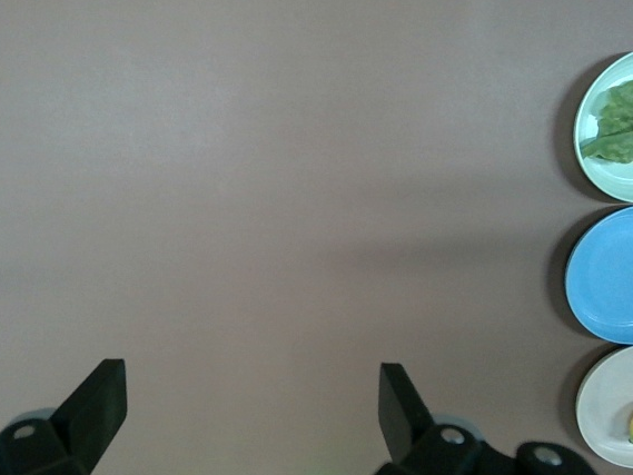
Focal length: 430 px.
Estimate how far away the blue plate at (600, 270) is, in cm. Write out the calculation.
True size ~ 16.6 cm
Opposite edges: (599, 221), (599, 336)
Size in the image = 336 - 221 = 115 px
Distance from the camera = focal length * true size / size in the image = 430 * 16.6 / 115 = 62.1 cm
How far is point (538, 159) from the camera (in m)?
0.581
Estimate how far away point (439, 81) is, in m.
0.567
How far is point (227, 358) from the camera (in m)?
0.641
